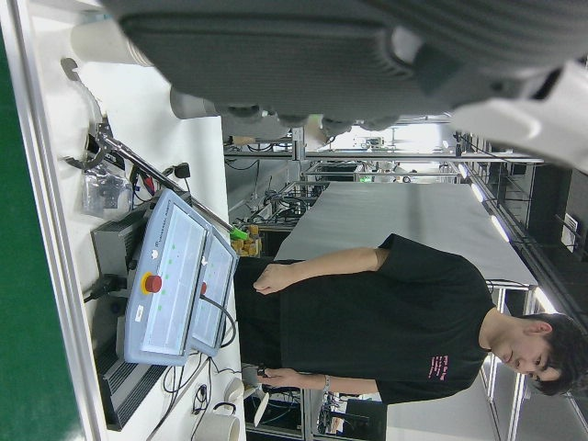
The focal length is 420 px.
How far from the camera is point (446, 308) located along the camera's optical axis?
1148 millimetres

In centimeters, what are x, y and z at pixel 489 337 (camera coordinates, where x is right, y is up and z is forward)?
(52.6, -32.3, 115.3)

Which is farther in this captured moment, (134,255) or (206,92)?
(134,255)

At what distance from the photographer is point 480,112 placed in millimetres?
98

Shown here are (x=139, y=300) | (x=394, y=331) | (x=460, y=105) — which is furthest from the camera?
(x=394, y=331)

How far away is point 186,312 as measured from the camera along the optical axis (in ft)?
2.73

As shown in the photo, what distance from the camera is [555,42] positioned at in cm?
7.0

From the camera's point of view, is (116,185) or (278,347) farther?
(278,347)

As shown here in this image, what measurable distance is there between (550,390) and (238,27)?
1328 mm

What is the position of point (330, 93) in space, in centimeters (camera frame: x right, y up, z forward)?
(0.8, 2.9, 9.7)

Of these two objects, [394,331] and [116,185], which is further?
[394,331]

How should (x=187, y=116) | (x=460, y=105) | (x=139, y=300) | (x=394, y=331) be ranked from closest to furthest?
(x=460, y=105), (x=139, y=300), (x=187, y=116), (x=394, y=331)

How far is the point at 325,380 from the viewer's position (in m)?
1.29

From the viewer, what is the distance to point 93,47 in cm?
64.2

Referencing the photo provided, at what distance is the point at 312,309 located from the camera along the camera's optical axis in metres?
1.22

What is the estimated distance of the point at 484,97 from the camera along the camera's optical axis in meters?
0.09

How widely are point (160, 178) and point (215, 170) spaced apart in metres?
0.30

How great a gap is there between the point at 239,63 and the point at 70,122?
656mm

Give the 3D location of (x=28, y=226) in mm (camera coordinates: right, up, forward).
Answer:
(-202, -6, 322)

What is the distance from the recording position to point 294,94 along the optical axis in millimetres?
100

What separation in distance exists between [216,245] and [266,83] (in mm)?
921

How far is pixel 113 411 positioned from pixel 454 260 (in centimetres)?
92.2

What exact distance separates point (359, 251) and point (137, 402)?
0.70 meters
